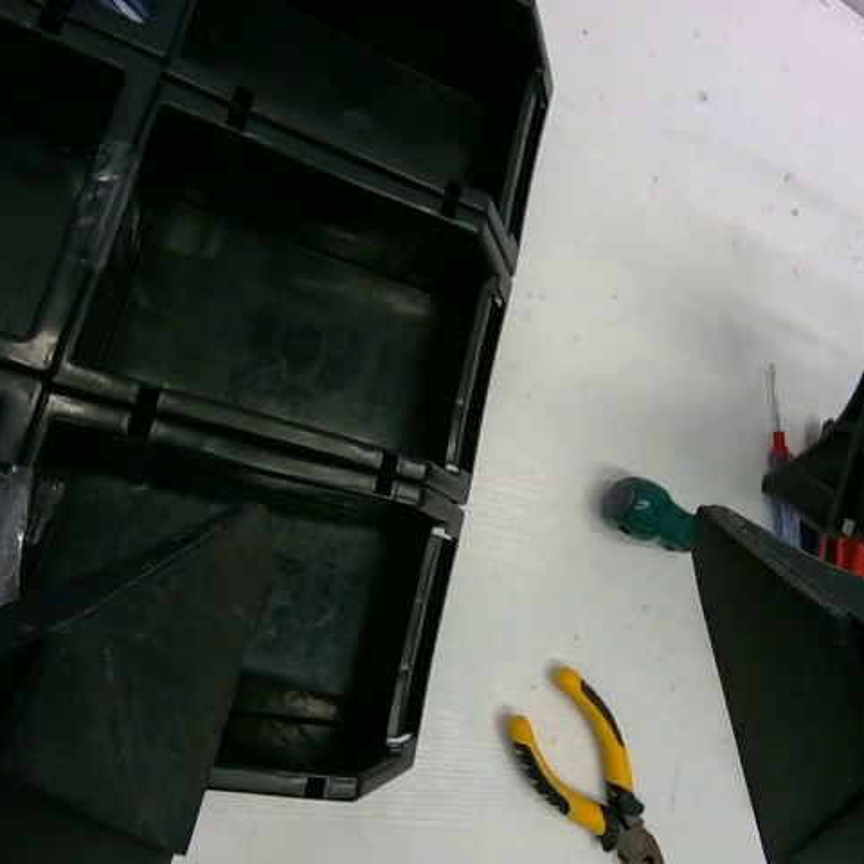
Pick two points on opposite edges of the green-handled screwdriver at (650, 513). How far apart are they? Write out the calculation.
True span ≈ 3.2 cm
Edges: (639, 540), (662, 487)
Span in the image = sqrt((662 - 639)^2 + (540 - 487)^2) = 58 px
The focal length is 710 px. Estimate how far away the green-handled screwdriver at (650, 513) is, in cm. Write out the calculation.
Distance from the camera = focal length * true span / span in the image = 710 * 3.2 / 58 = 39.2 cm
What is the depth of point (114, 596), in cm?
9.3
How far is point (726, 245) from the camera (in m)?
0.474
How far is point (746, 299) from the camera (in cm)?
47.8
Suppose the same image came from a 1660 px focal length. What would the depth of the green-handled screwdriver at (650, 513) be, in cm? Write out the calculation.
Distance from the camera = focal length * true span / span in the image = 1660 * 3.2 / 58 = 91.6 cm
